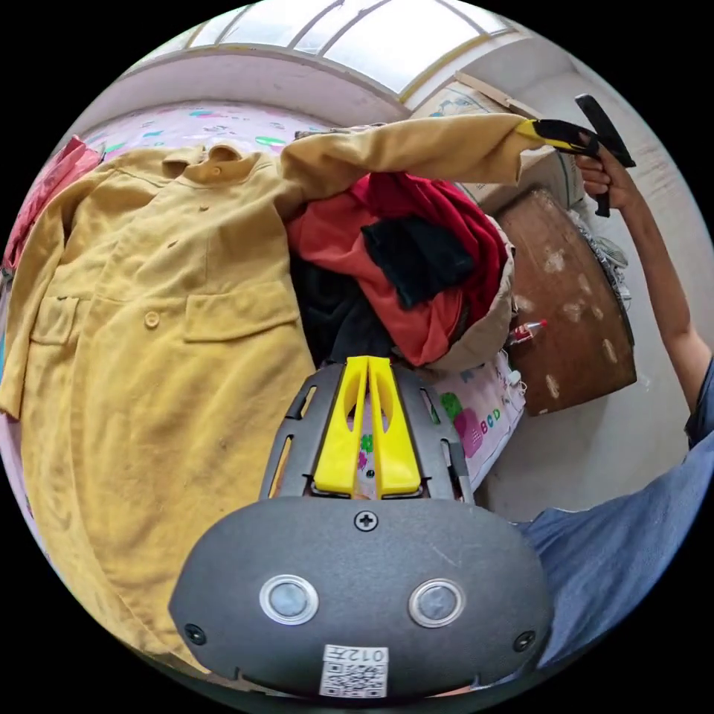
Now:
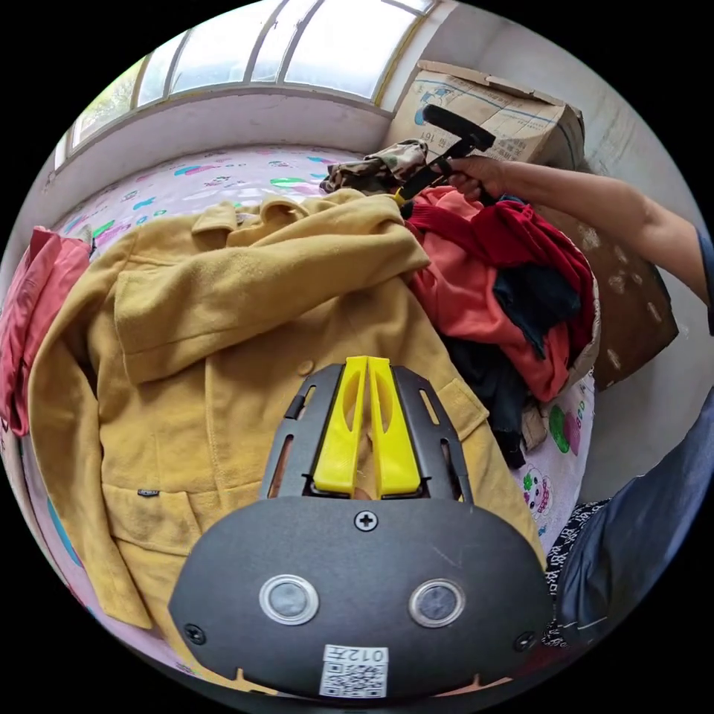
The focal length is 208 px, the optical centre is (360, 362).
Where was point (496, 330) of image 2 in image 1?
[345, 258]
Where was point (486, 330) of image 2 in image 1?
[336, 257]
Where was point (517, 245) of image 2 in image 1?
[402, 197]
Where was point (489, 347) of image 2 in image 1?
[342, 278]
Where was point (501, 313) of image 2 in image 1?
[359, 248]
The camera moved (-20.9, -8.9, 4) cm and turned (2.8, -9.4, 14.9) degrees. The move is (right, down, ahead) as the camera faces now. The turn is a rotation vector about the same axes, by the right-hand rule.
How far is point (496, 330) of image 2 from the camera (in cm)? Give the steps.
Match in image 1: (345, 258)
Lens distortion: too large to triangulate
Depth ≈ 26.8 cm
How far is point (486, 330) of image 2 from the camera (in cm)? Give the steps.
Match in image 1: (336, 257)
Lens distortion: too large to triangulate
Depth ≈ 27.3 cm
